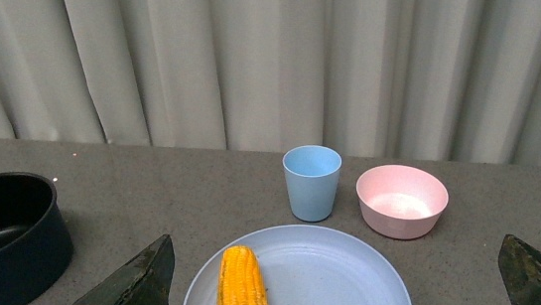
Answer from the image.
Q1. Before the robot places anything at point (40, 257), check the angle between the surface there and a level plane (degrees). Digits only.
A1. 85

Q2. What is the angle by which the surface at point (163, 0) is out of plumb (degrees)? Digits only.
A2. 3

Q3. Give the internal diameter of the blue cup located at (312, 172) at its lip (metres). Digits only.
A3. 0.07

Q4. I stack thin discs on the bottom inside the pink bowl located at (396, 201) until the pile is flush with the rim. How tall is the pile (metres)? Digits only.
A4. 0.04

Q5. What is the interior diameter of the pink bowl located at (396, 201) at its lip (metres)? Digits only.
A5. 0.11

